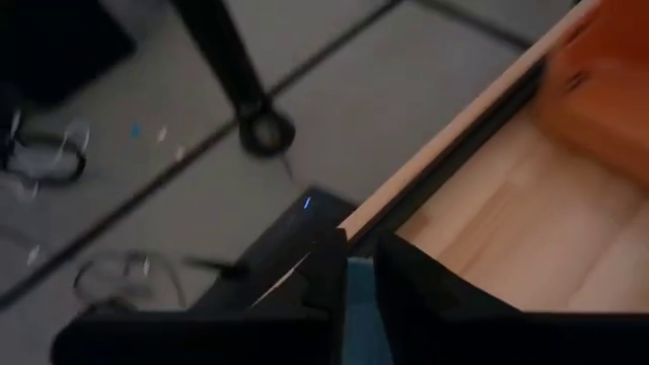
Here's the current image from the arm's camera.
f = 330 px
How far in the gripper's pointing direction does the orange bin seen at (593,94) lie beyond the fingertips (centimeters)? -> 24.2
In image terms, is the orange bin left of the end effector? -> no
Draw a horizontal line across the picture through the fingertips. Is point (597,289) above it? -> no
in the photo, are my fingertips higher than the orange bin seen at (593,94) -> no
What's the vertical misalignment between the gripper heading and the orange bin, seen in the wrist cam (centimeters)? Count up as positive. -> 3.0
